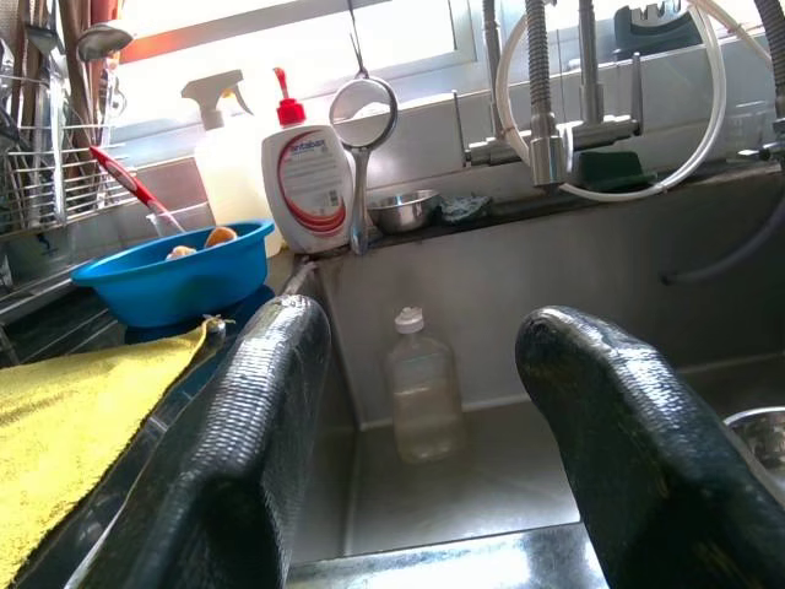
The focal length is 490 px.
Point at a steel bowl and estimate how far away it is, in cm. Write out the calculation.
Pixel: (399, 214)
Edges: (372, 219), (437, 205)
Span in the image = √((437 − 372)² + (219 − 205)²) = 66 px
Physical span ≈ 7.3 cm
Distance from the camera = focal length × physical span ÷ span in the image = 490 × 7.3 ÷ 66 = 54.2 cm
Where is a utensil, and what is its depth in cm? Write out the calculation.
Pixel: (363, 97)
Edges: (364, 77), (364, 253)
Span in the image = 253 − 77 = 176 px
Physical span ≈ 19.2 cm
Distance from the camera = focal length × physical span ÷ span in the image = 490 × 19.2 ÷ 176 = 53.5 cm
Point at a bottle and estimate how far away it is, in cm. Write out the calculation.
Pixel: (421, 368)
Edges: (388, 389), (455, 378)
Span in the image = √((455 − 388)² + (389 − 378)²) = 68 px
Physical span ≈ 7.4 cm
Distance from the camera = focal length × physical span ÷ span in the image = 490 × 7.4 ÷ 68 = 53.3 cm
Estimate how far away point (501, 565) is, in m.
0.12
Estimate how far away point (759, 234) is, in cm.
52.3
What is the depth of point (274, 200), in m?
0.53
